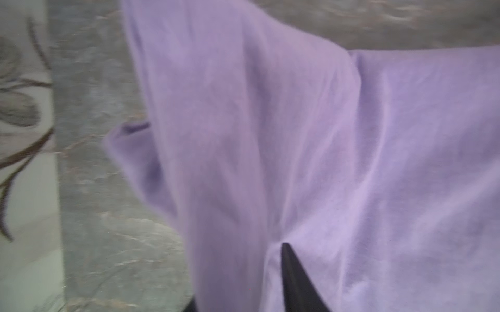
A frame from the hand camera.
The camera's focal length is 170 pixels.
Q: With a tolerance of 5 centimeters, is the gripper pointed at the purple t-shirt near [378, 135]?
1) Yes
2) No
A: 2) No
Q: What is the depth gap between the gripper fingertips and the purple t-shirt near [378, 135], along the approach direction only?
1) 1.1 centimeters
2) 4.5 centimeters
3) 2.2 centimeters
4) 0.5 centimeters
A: 2) 4.5 centimeters
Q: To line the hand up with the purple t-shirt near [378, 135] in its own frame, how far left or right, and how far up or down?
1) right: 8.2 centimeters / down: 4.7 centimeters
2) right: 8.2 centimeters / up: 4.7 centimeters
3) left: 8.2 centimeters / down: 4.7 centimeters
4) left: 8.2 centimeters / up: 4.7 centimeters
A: 2) right: 8.2 centimeters / up: 4.7 centimeters
